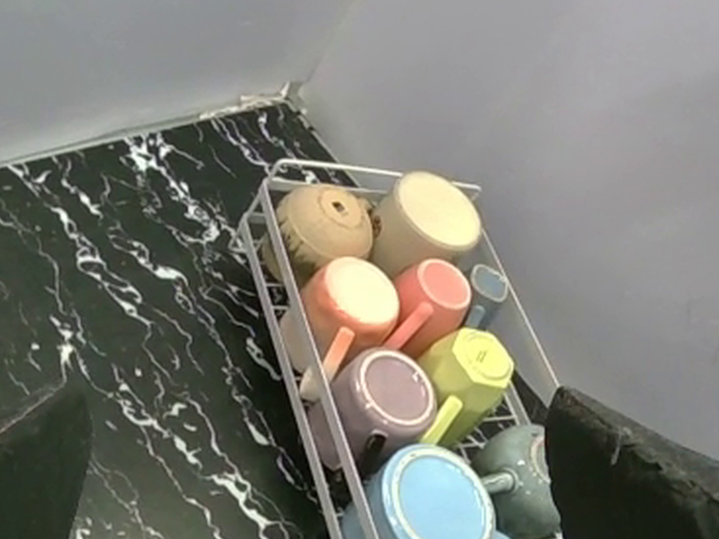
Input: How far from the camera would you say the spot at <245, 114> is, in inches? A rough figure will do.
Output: around 38in
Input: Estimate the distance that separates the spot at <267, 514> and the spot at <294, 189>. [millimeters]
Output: around 310mm
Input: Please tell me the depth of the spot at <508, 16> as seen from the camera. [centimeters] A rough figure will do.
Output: around 86cm
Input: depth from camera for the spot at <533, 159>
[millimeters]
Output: around 878mm
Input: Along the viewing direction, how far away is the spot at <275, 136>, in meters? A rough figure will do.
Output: around 0.98m
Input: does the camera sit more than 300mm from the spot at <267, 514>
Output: yes
